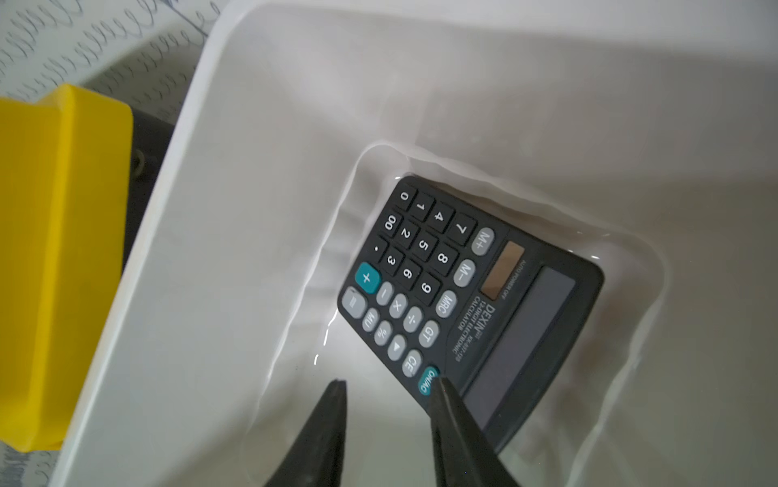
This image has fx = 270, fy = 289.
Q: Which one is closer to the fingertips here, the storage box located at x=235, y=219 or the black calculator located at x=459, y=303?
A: The black calculator — that one's closer.
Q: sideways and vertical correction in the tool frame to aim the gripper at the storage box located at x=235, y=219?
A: Shift 3.0 inches to the left and 1.4 inches up.
